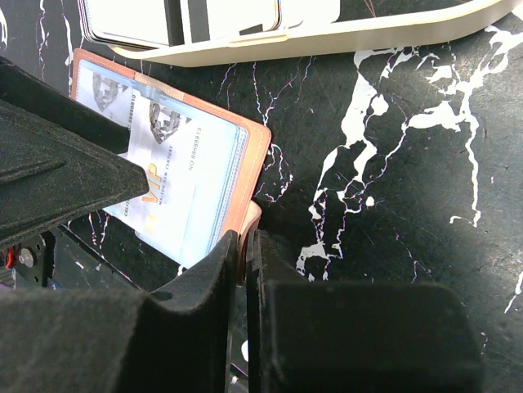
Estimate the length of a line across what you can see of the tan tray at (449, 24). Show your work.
Physical size ≈ 13.8 cm
Opposite edges: (149, 60), (504, 15)
Size in pixels = √((504 - 149)² + (60 - 15)²) = 358 px
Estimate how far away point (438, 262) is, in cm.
14.2
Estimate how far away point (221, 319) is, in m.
0.078
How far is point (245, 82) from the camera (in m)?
0.168
